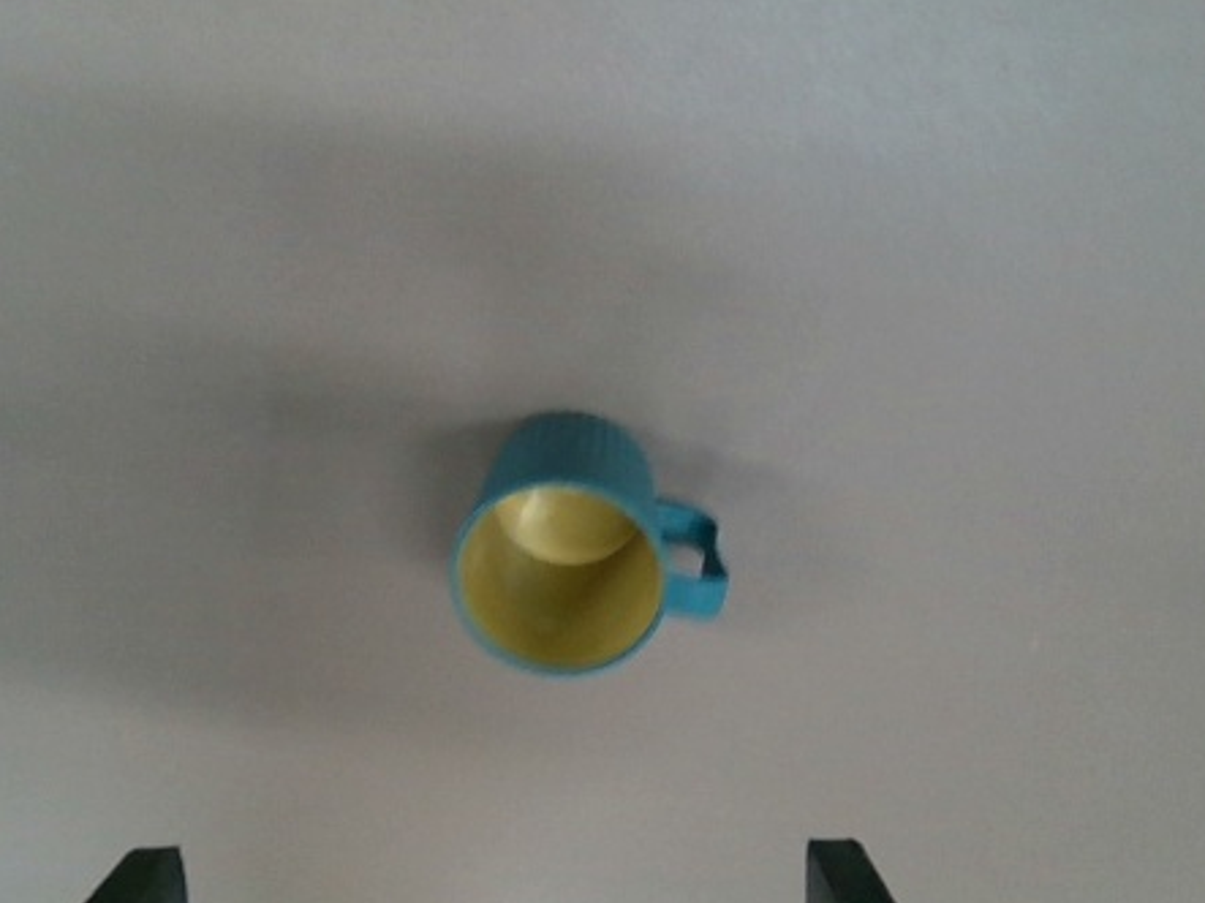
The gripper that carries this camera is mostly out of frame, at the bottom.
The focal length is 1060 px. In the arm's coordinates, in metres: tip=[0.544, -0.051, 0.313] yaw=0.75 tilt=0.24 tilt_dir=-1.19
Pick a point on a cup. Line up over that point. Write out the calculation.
Cup: pixel (569, 575)
Spot straight below the gripper: (597, 375)
Error right in the image: about -0.012 m
Error up in the image: about -0.091 m
Image right, in the arm's axes = (cos(yaw), sin(yaw)) = (cos(0.75), sin(0.75)) = (0.732, 0.682)
Image up, in the arm's axes = (-sin(yaw), cos(yaw)) = (-0.682, 0.732)
Move = error right * image right + error up * image up = -0.012 * (0.732, 0.682) + (-0.091) * (-0.682, 0.732) = (0.053, -0.075) m
New position = tip + move = (0.544, -0.051) + (0.053, -0.075) = (0.597, -0.126) m
Distance to move = sqrt(0.053^2 + (-0.075)^2) = 0.092 m
Lined up before the move (within 0.02 m)? 0.092 >= 0.02, so no
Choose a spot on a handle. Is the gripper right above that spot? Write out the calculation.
Handle: pixel (697, 597)
Spot straight below the gripper: (597, 375)
Error right in the image: about 0.042 m
Error up in the image: about -0.075 m
Image right, in the arm's axes = (cos(yaw), sin(yaw)) = (cos(0.75), sin(0.75)) = (0.732, 0.682)
Image up, in the arm's axes = (-sin(yaw), cos(yaw)) = (-0.682, 0.732)
Move = error right * image right + error up * image up = 0.042 * (0.732, 0.682) + (-0.075) * (-0.682, 0.732) = (0.082, -0.026) m
New position = tip + move = (0.544, -0.051) + (0.082, -0.026) = (0.626, -0.077) m
Distance to move = sqrt(0.082^2 + (-0.026)^2) = 0.086 m
Lined up (within 0.02 m)? 0.086 >= 0.02, so no
